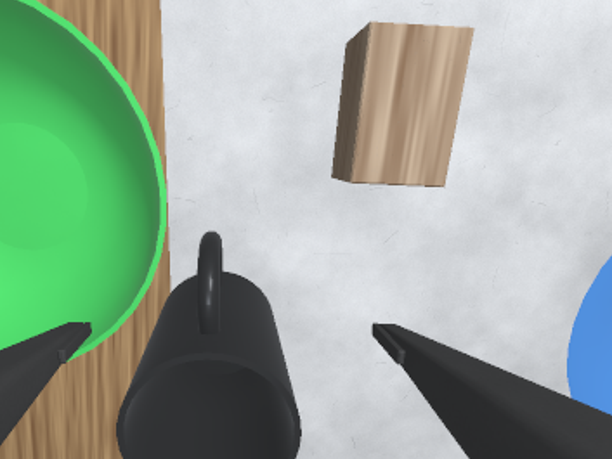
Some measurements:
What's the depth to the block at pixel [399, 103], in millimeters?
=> 213mm
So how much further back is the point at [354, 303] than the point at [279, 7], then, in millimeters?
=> 41mm
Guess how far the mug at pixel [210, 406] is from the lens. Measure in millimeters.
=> 228mm
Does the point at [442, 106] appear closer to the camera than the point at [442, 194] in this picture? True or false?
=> True
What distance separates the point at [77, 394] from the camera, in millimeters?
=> 252mm
